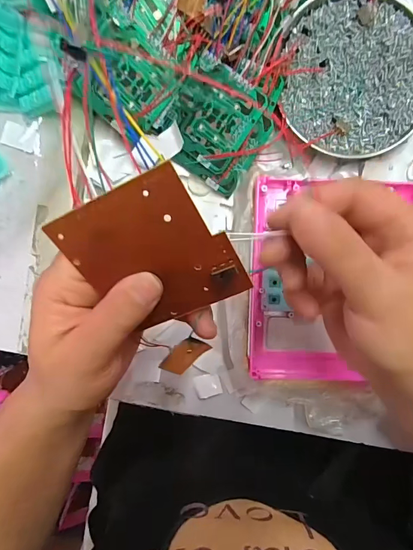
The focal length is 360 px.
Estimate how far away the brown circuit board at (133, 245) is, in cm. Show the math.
Endpoints: (101, 297), (224, 233)
Real size: about 6.7 cm
Apparent size = sqrt((224 - 101)^2 + (297 - 233)^2) = 139 px
Depth = focal length * real size / apparent size = 360 * 6.7 / 139 = 17.4 cm
